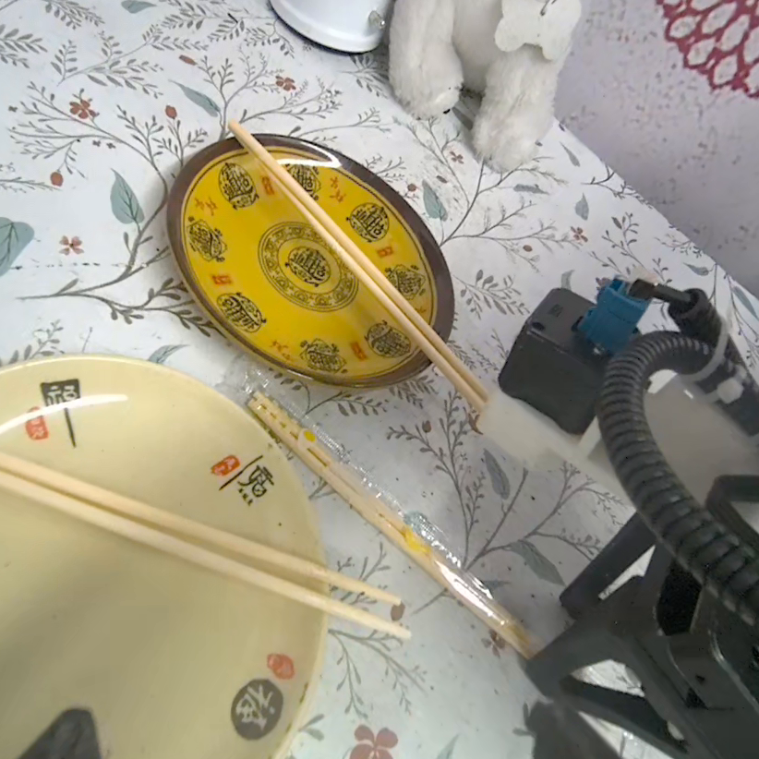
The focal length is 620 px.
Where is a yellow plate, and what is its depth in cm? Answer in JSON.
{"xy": [435, 290], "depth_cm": 33.1}
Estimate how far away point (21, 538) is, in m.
0.199
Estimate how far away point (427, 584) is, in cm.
25.3
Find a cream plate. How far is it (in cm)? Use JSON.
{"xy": [66, 655], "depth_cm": 18.8}
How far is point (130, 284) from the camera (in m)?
0.272
